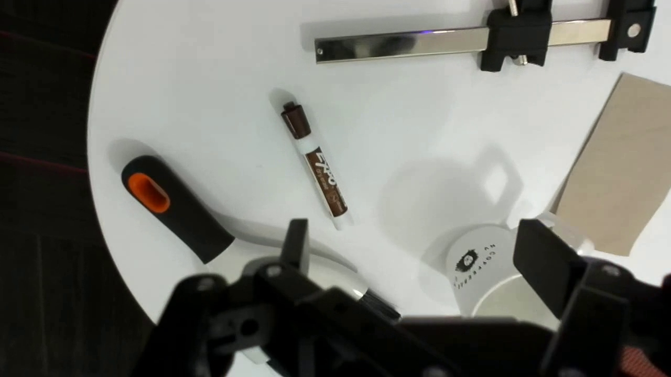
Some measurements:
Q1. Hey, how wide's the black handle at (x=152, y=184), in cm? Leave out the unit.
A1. 3.3

